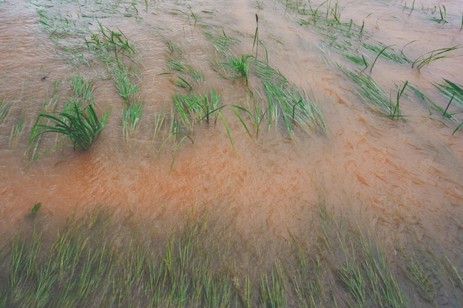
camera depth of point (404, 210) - 1.65 m
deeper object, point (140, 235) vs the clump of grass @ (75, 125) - The clump of grass @ (75, 125)
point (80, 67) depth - 2.52 m
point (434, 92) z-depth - 2.58 m
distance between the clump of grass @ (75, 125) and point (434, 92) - 2.95 m
